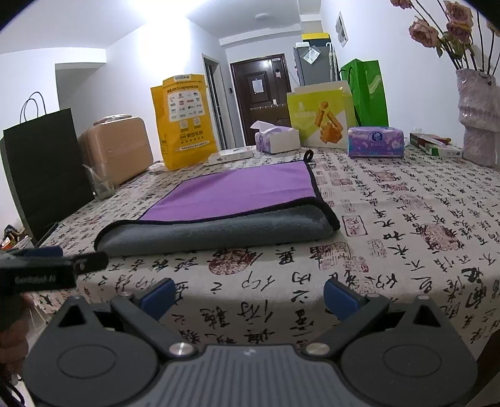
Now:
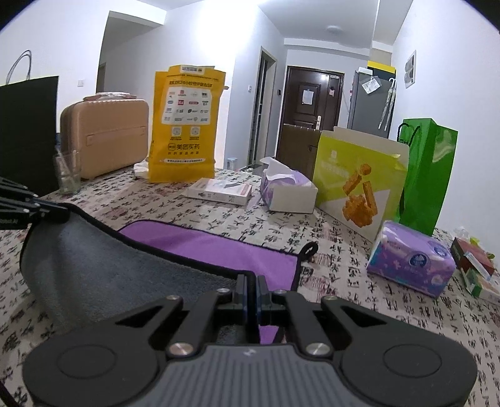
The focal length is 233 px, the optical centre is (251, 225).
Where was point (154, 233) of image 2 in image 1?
[204, 179]
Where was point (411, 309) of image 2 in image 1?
[386, 163]
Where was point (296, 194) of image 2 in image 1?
[285, 137]
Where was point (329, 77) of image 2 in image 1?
[271, 61]
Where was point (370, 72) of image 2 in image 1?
[307, 44]
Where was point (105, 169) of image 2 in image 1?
[125, 177]
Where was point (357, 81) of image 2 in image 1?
[298, 56]
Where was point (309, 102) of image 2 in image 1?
[261, 90]
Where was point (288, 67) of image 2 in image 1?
[231, 65]
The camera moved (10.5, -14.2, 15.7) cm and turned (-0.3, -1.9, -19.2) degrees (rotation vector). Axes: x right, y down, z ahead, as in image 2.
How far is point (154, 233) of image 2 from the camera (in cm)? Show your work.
In image 1: (204, 179)
Lens distortion: too large to triangulate
Depth by eye ≈ 34.4 cm
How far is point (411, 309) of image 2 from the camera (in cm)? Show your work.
In image 1: (386, 163)
Lens distortion: too large to triangulate
Depth by eye ≈ 24.6 cm
